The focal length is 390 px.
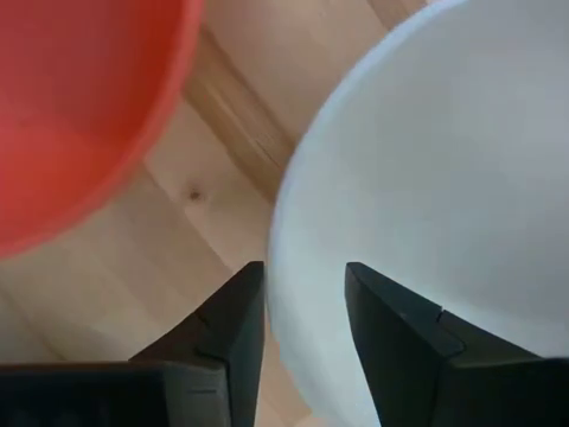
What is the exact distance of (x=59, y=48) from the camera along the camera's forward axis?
0.481 ft

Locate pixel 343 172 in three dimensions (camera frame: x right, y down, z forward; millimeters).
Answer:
(20, -14, 134)

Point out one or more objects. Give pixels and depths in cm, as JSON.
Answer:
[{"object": "red-pink bowl", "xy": [31, 107], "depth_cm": 15.1}]

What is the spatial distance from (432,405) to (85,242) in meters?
0.155

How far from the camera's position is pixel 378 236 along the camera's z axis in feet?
0.521

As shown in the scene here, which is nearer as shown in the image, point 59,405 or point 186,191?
point 59,405

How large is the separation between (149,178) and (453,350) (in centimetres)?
13.7

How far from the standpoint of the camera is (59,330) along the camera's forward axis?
0.179m

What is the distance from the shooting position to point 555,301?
0.177 metres

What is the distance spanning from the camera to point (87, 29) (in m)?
0.145

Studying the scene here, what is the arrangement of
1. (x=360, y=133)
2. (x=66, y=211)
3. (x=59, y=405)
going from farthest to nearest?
(x=360, y=133), (x=66, y=211), (x=59, y=405)

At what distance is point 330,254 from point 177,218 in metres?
0.072

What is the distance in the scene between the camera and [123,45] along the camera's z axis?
5.80 inches

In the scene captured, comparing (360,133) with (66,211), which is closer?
(66,211)

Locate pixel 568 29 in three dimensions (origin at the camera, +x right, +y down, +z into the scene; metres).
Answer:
(0.104, -0.067, 0.142)

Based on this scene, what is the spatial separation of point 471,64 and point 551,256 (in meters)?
0.096

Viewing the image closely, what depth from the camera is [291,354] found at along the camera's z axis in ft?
0.384

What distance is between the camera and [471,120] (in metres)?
0.154
